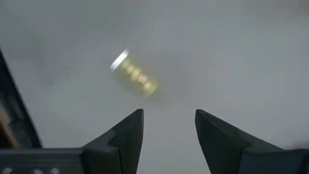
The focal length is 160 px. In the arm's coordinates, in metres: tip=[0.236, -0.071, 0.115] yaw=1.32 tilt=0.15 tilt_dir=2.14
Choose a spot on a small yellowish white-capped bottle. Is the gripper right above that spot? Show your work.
Small yellowish white-capped bottle: pixel (134, 74)
Going straight down, the gripper lands at: (153, 80)
Error right in the picture: about -0.029 m
Error up in the picture: about 0.010 m
Picture right, in the arm's axes = (cos(yaw), sin(yaw)) = (cos(1.32), sin(1.32)) = (0.248, 0.969)
Picture up, in the arm's axes = (-sin(yaw), cos(yaw)) = (-0.969, 0.248)
Move = error right * picture right + error up * picture up = -0.029 * (0.248, 0.969) + 0.010 * (-0.969, 0.248) = (-0.017, -0.026) m
Goal = tip + move = (0.236, -0.071) + (-0.017, -0.026) = (0.219, -0.097) m
Distance to move = sqrt((-0.017)^2 + (-0.026)^2) = 0.031 m
Lined up (within 0.02 m)? 0.031 >= 0.02, so no
